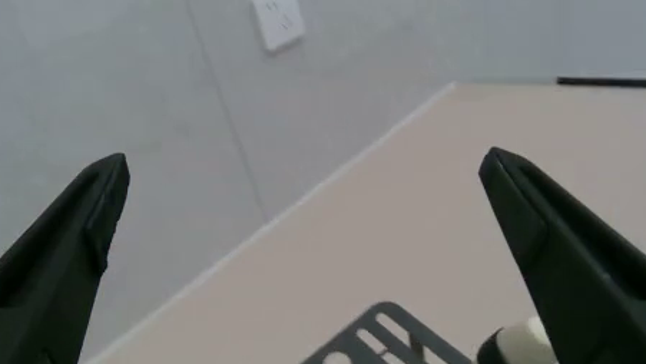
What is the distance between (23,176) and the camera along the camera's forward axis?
0.505 metres

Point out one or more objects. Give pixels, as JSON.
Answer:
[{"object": "rack", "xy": [375, 360]}]

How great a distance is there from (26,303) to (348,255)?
0.638 m

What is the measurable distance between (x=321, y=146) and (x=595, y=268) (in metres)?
0.761

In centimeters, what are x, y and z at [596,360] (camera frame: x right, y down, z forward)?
(4.8, 3.2, 8.6)

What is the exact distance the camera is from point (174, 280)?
673 millimetres

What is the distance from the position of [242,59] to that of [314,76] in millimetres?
151

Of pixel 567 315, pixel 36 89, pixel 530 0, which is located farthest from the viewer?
pixel 530 0

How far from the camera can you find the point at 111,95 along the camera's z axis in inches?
22.07

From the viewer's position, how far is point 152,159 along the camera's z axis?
61.5 cm

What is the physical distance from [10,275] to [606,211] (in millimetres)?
731

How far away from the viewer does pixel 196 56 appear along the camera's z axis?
0.636 m

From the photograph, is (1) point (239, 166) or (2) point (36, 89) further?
(1) point (239, 166)

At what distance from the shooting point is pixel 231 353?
58.2 cm

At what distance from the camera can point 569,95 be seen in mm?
972

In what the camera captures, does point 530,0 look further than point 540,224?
Yes

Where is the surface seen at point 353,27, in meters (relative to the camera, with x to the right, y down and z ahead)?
(0.049, -0.274, 0.846)

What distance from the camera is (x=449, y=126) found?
98.7 cm
